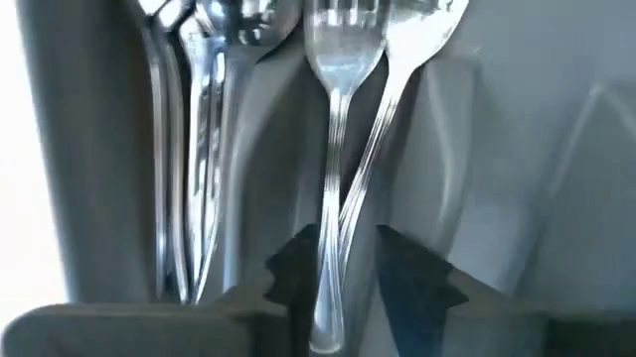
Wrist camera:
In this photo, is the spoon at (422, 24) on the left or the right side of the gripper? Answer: Right
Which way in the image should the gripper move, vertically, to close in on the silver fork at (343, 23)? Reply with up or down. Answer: Up
